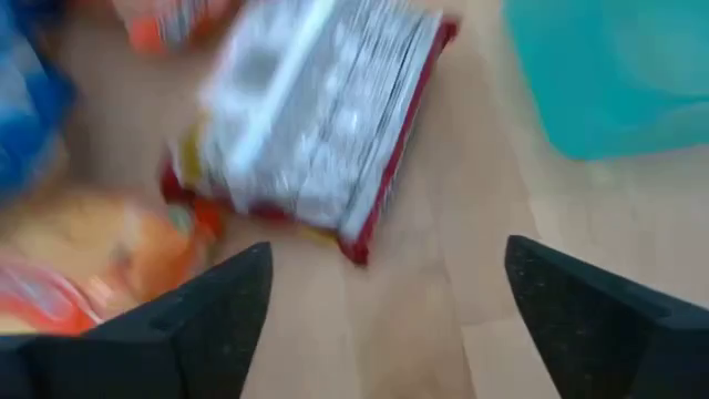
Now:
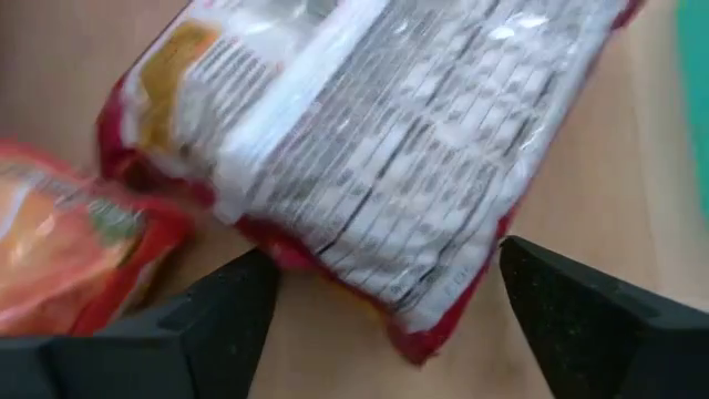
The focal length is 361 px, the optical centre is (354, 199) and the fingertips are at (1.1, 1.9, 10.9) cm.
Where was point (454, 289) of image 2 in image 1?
[364, 210]
